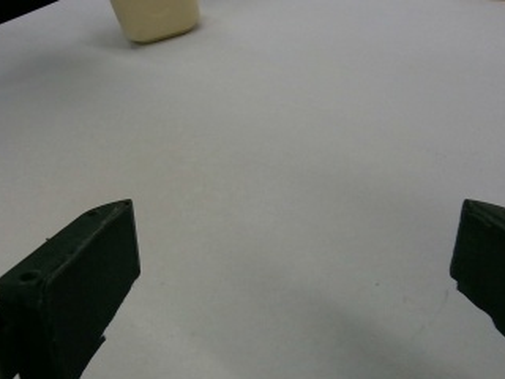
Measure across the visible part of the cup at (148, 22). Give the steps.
Real size ~ 7.8 cm
Opposite edges: (119, 22), (198, 22)
Size in pixels = 198 - 119 = 79 px
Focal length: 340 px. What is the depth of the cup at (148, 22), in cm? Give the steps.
Distance = focal length * real size / size in pixels = 340 * 7.8 / 79 = 33.6 cm
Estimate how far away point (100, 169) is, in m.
0.225
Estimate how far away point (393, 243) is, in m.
0.159
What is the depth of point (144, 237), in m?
0.180
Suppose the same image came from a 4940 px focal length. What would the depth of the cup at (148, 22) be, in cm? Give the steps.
Distance = focal length * real size / size in pixels = 4940 * 7.8 / 79 = 487.7 cm
